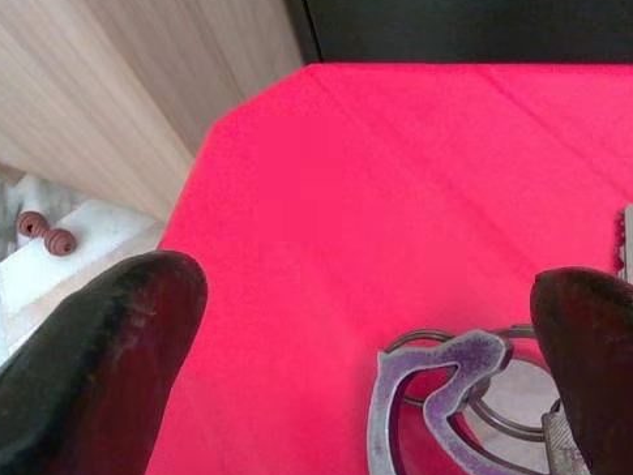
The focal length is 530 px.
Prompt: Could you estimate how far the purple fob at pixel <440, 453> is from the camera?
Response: The image puts the purple fob at pixel <440, 453> at a depth of 13.3 cm.

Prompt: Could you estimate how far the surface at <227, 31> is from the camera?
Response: The image puts the surface at <227, 31> at a depth of 43.9 cm.

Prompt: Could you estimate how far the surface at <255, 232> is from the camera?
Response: The image puts the surface at <255, 232> at a depth of 19.1 cm.

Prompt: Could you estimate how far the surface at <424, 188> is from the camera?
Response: The image puts the surface at <424, 188> at a depth of 18.1 cm.

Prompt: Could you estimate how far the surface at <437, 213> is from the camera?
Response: The image puts the surface at <437, 213> at a depth of 17.4 cm.

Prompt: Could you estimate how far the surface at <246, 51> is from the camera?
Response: The image puts the surface at <246, 51> at a depth of 46.4 cm.

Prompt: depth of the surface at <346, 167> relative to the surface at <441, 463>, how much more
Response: The depth gap between the surface at <441, 463> and the farther surface at <346, 167> is 6.4 cm.

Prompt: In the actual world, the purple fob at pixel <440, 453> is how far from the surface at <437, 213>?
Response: Taking depth into account, the purple fob at pixel <440, 453> and the surface at <437, 213> are 7.6 cm apart.

